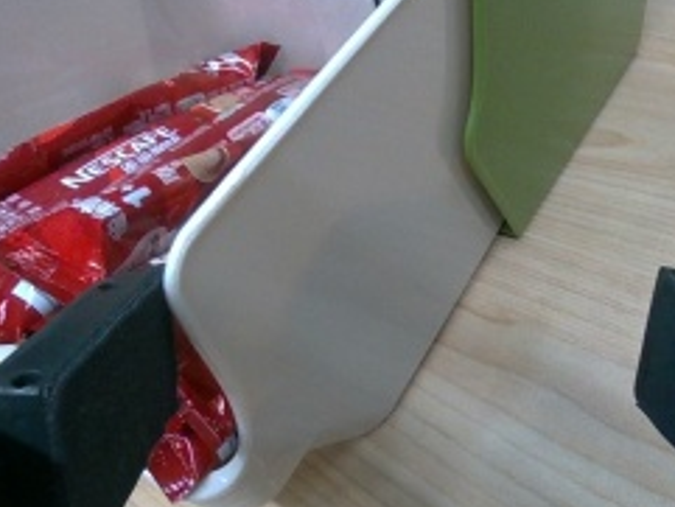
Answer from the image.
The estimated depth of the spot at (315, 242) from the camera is 10.3 cm.
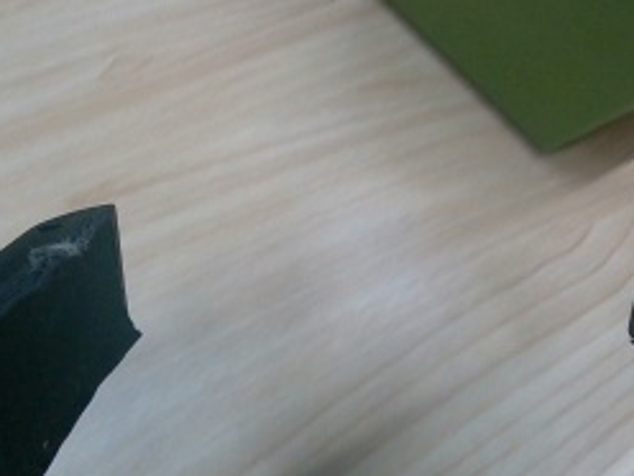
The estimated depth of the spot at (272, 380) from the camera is 15.9 cm.
